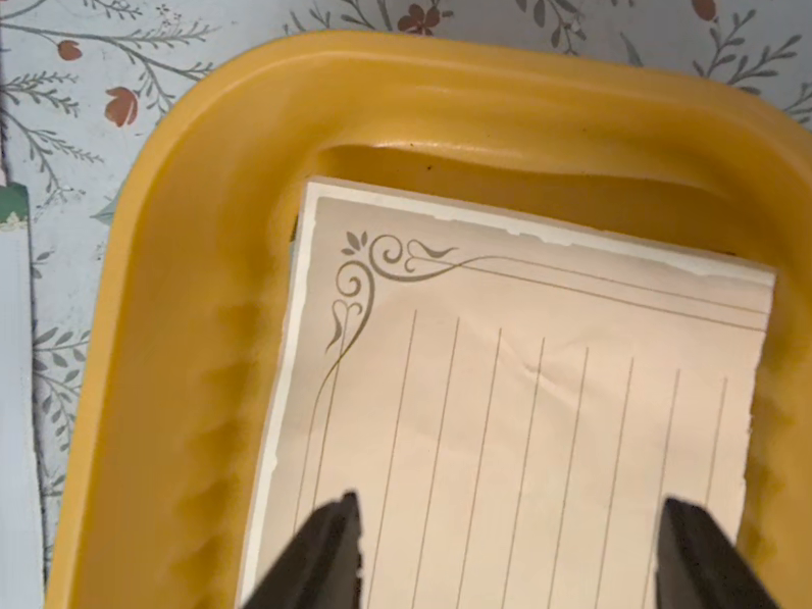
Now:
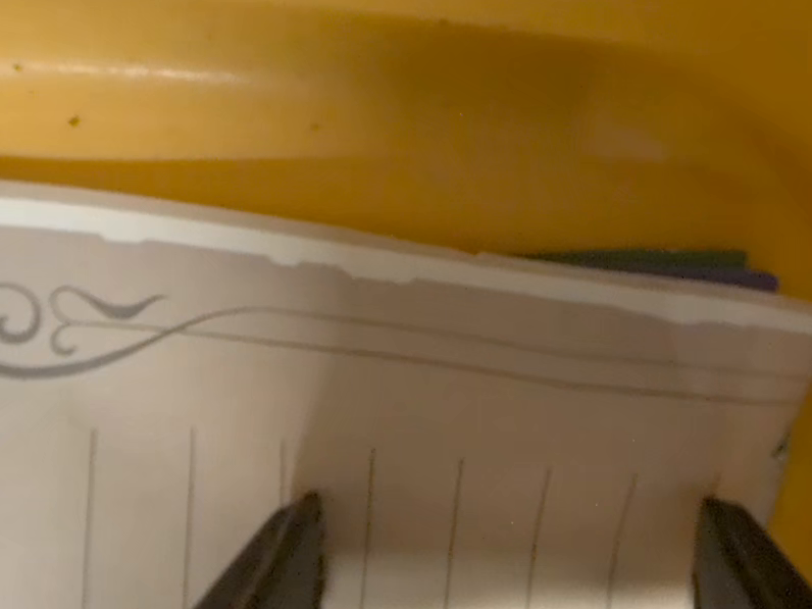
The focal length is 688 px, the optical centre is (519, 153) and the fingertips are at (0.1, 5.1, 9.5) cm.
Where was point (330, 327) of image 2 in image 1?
[528, 268]
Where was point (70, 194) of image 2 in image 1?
[424, 197]
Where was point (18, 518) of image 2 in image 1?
[389, 346]
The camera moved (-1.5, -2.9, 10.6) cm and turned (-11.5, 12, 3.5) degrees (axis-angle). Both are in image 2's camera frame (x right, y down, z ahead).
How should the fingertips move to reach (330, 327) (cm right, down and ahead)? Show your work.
Match in image 1: (528, 268)
Lens distortion: small
With the camera's turn undone = (528, 268) rotated by (11.5, -12, -3.5) degrees = (385, 133)
Parallax in y = 133 - 327 = -194 px
Pixels from centre = 133 - 153 = -20 px
Depth = (focal length × move down - pixels from centre × move ahead) / parallax = (688 × (-2.9) - (-20) × 10.6) / (-194) = (-1995.2 - (-212)) / (-194) = -1783.2 / (-194) = 9.2 cm
Right of the camera = (x - centre x) × depth / focal length = (330 - 519) × 9.2 / 688 = -2.5 cm
Down from the camera = (y - centre y) × depth / focal length = (327 - 153) × 9.2 / 688 = 2.3 cm
Offset = (right, down, depth) - fingertips = (-2.5, 2.3, 9.2) - (0.1, 5.1, 9.5) = (-2.6, -2.8, -0.3) cm
If I closed now, would that point be between the fingertips? no
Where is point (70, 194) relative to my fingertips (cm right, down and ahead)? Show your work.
Match in image 1: (424, 197)
Lens distortion: small
With the camera's turn undone = (424, 197) rotated by (11.5, -12, -3.5) degrees = (268, 67)
Parallax in x = 268 - 70 = 198 px
Pixels from centre = 268 - 519 = -251 px
Depth = (focal length × move right - pixels from centre × move ahead) / parallax = (688 × (-1.5) - (-251) × 10.6) / 198 = (-1032 - (-2660.6)) / 198 = 1628.6 / 198 = 8.2 cm
Right of the camera = (x - centre x) × depth / focal length = (70 - 519) × 8.2 / 688 = -5.4 cm
Down from the camera = (y - centre y) × depth / focal length = (194 - 153) × 8.2 / 688 = 0.5 cm
Offset = (right, down, depth) - fingertips = (-5.4, 0.5, 8.2) - (0.1, 5.1, 9.5) = (-5.5, -4.6, -1.3) cm
If I closed now, would that point be between the fingertips? no
